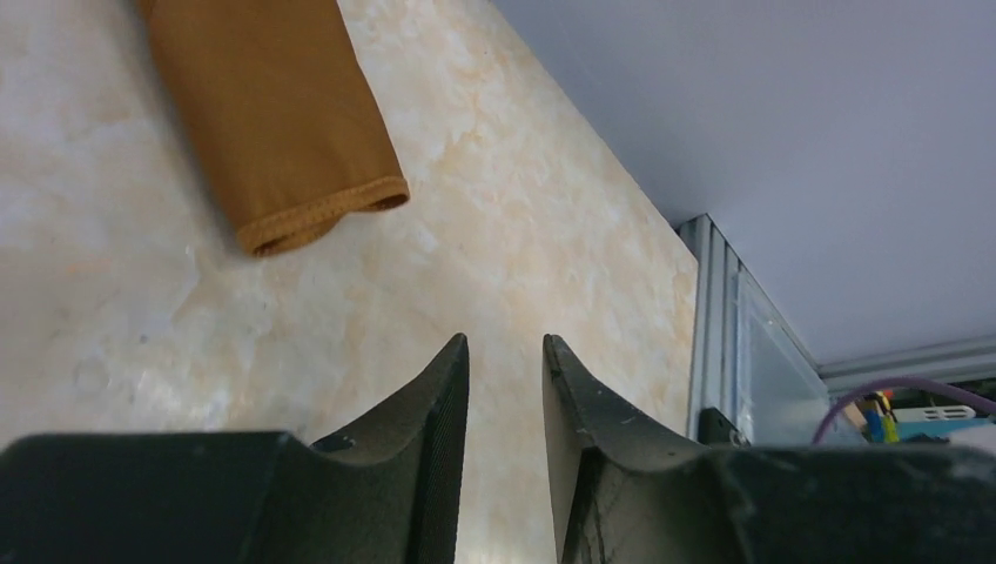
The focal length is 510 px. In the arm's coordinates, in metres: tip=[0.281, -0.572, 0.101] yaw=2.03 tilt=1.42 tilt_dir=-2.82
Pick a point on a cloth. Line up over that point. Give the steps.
Cloth: pixel (257, 65)
Going straight down, the gripper lands at: (369, 402)
Gap right in the image ≈ -0.080 m
Gap up in the image ≈ 0.100 m
Image right, in the arm's axes = (cos(yaw), sin(yaw)) = (cos(2.03), sin(2.03)) = (-0.443, 0.896)
Image up, in the arm's axes = (-sin(yaw), cos(yaw)) = (-0.896, -0.443)
Move = gap right · image right + gap up · image up = -0.080 · (-0.443, 0.896) + 0.100 · (-0.896, -0.443) = (-0.054, -0.116) m
Target = tip + move = (0.281, -0.572) + (-0.054, -0.116) = (0.227, -0.688) m
Distance to move = √((-0.054)² + (-0.116)²) = 0.128 m
Already lined up (within 0.02 m)? 0.128 ≥ 0.02, so no
